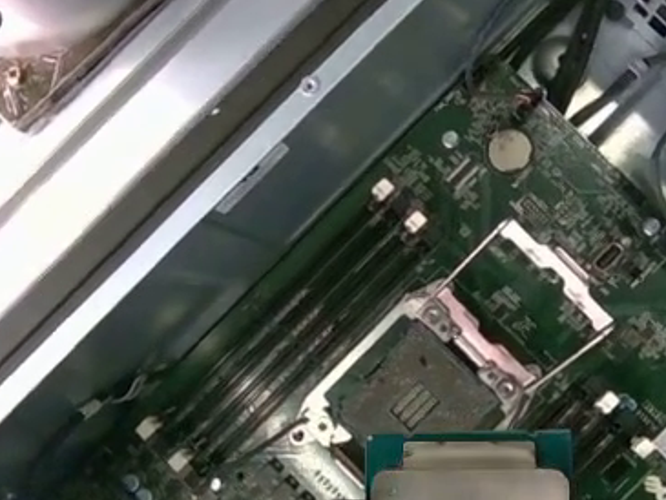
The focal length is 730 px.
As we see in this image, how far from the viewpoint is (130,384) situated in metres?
0.321

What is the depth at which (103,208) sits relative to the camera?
384 mm

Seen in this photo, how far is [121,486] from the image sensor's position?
34.3 centimetres

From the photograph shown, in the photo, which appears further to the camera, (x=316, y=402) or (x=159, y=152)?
(x=159, y=152)

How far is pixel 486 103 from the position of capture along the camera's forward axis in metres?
0.333

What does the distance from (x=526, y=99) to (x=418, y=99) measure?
4.8 centimetres

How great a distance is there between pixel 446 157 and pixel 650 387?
0.141 metres

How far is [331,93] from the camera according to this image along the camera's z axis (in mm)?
195

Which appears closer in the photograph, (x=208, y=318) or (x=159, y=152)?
(x=208, y=318)

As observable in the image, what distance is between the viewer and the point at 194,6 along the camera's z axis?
1.260ft

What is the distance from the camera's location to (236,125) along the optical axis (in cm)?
19.2

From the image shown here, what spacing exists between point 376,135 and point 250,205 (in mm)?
81

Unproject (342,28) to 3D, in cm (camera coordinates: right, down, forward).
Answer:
(0.3, -5.8, 19.2)

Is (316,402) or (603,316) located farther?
(316,402)

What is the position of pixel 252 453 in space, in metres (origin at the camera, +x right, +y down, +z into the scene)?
(-0.036, 0.093, 0.336)

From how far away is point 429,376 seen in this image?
1.062ft

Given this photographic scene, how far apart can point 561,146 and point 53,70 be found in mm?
254

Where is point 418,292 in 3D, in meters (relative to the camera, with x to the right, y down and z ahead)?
(0.039, 0.019, 0.328)

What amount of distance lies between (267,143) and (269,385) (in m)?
0.170

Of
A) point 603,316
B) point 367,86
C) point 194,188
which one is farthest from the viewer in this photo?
point 603,316

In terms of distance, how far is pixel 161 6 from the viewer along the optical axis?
0.386 m

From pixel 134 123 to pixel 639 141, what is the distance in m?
0.253

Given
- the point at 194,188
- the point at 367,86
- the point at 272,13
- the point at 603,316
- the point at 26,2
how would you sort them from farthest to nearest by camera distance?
the point at 272,13 → the point at 26,2 → the point at 603,316 → the point at 367,86 → the point at 194,188
